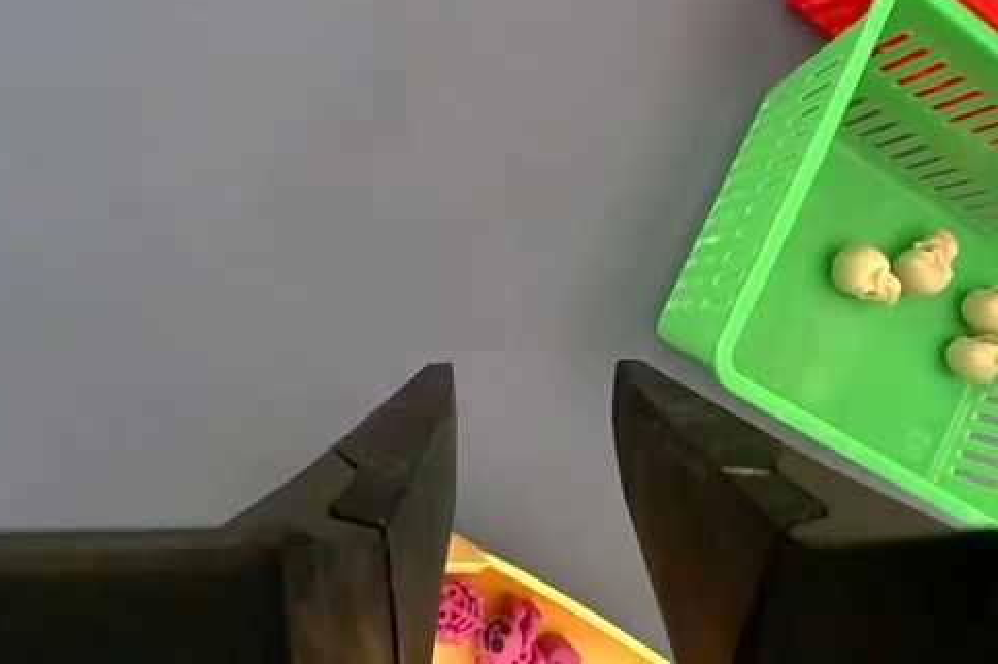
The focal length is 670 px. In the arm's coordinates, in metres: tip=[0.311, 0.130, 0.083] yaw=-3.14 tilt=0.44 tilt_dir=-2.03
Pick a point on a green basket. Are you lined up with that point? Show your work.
Green basket: pixel (918, 137)
Spot straight below the gripper: (441, 368)
Offset right in the picture ≈ 0.146 m
Offset up in the picture ≈ 0.071 m
Picture right, in the arm's axes = (cos(yaw), sin(yaw)) = (cos(-3.14), sin(-3.14)) = (-1.000, -0.002)
Picture up, in the arm's axes = (-sin(yaw), cos(yaw)) = (0.002, -1.000)
Move = offset right · picture right + offset up · picture up = 0.146 · (-1.000, -0.002) + 0.071 · (0.002, -1.000) = (-0.146, -0.071) m
New position = tip + move = (0.311, 0.130) + (-0.146, -0.071) = (0.165, 0.059) m
Length of the move = √((-0.146)² + (-0.071)²) = 0.162 m
Lined up (within 0.02 m)? 0.162 ≥ 0.02, so no
